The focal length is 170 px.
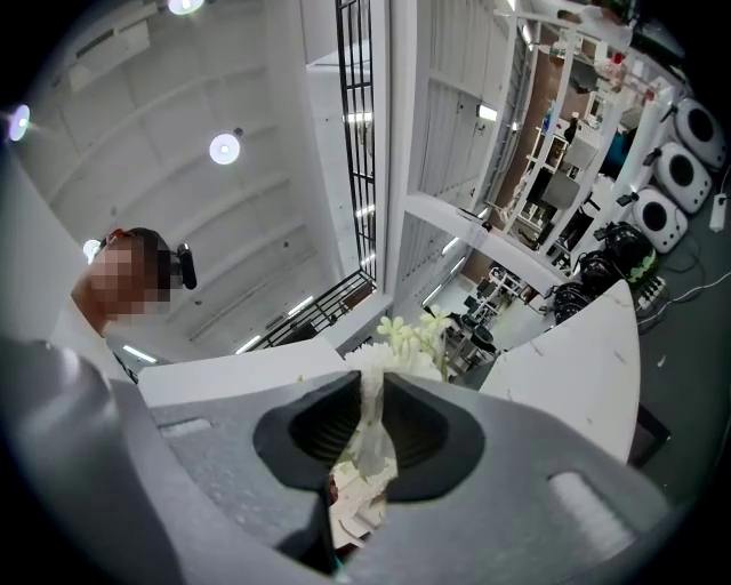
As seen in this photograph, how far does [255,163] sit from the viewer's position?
349.2cm

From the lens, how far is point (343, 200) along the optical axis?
240.71 inches

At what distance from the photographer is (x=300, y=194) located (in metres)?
4.67

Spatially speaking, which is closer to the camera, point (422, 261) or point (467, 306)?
point (422, 261)

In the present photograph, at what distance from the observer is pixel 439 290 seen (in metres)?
7.02

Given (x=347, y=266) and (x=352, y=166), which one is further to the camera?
(x=347, y=266)

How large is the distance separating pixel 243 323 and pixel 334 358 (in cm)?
618.6

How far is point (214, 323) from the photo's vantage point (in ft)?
16.52

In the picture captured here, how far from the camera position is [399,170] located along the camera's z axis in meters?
1.89

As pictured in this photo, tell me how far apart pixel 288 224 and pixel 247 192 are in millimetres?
1665

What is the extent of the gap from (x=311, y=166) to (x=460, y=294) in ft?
22.95

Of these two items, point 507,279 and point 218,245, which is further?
point 507,279

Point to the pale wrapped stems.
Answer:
(372,440)

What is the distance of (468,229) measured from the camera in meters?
1.66

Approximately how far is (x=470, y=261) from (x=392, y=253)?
5.42 meters

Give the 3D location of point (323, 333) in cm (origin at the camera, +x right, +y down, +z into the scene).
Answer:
(-101.2, 97.3, 372.0)

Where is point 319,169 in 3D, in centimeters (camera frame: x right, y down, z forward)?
(-117.9, -281.9, 352.2)

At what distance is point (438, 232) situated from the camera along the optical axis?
418.4 centimetres
